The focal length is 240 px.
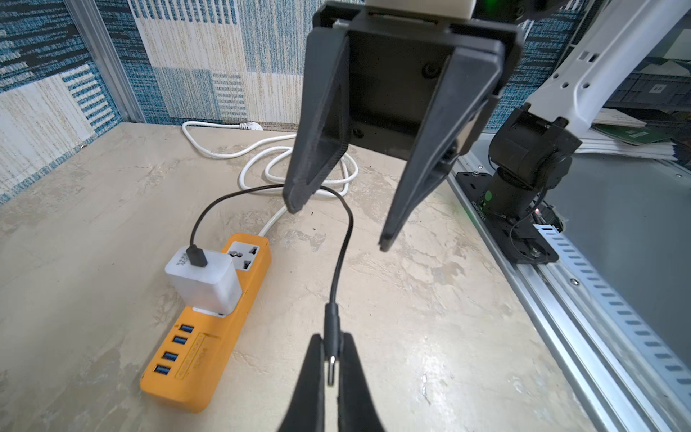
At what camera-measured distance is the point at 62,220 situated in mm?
336

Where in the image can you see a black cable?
[350,228]

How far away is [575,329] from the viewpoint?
274 mm

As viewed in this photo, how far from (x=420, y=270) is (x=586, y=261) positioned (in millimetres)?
250

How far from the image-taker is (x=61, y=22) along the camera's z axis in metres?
0.447

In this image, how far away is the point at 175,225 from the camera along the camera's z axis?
1.124 feet

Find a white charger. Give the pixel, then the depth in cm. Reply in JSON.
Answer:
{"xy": [204, 279], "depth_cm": 19.7}

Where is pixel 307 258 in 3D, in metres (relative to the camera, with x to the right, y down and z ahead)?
(-0.035, 0.060, 0.318)

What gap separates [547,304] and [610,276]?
0.395 ft

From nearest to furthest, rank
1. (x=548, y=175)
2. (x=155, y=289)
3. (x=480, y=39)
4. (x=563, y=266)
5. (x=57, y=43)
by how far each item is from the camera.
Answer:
(x=480, y=39), (x=155, y=289), (x=548, y=175), (x=563, y=266), (x=57, y=43)

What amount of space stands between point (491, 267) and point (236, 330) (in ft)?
1.068

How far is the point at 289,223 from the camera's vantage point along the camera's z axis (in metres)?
0.359

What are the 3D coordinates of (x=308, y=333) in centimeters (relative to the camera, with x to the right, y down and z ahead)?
(-2.6, 12.0, 24.9)

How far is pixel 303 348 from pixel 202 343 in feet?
0.296

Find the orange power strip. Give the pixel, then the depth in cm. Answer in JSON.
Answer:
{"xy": [209, 329], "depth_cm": 21.5}

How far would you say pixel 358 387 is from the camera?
68 millimetres

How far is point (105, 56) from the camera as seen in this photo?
513 mm

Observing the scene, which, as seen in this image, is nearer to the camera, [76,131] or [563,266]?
[563,266]

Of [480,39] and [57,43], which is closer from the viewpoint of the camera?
[480,39]

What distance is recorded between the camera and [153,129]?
0.533 meters
